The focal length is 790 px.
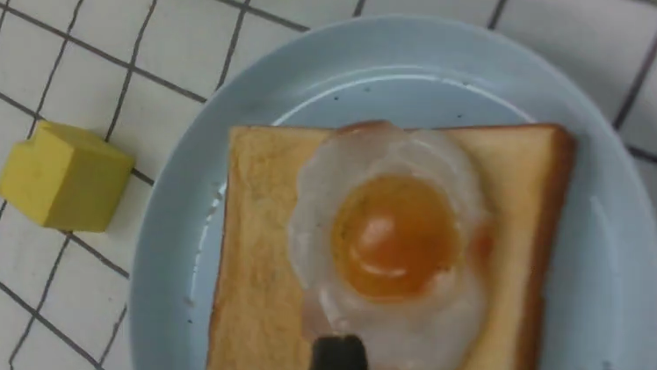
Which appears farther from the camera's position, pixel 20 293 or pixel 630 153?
pixel 20 293

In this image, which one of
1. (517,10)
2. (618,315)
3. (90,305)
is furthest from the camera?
(90,305)

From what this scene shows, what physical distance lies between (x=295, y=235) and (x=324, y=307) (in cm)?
2.6

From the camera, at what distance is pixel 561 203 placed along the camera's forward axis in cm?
24.0

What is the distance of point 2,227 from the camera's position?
37.5 cm

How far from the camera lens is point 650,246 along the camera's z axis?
218 mm

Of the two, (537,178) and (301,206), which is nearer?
(537,178)

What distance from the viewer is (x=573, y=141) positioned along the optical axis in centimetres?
23.5

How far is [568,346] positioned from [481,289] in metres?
0.031

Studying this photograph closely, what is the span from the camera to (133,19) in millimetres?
344

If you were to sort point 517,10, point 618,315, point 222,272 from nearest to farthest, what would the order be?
point 618,315 < point 517,10 < point 222,272

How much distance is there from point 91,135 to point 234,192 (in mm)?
90

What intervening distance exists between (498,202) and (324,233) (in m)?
0.057

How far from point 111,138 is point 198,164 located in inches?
2.44

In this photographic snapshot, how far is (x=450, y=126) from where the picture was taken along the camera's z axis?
265mm

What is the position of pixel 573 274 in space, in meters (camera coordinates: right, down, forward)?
(0.072, 0.027, 0.241)

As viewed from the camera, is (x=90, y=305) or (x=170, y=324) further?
(x=90, y=305)

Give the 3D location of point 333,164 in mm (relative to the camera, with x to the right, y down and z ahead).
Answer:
(2, -7, 261)

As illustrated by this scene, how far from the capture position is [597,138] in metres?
0.227

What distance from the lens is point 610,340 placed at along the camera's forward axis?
23.4 cm

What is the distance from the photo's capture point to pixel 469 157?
0.799 feet

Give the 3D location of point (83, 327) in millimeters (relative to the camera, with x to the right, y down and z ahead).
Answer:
(-107, 62, 341)

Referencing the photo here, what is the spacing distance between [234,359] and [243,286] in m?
0.026
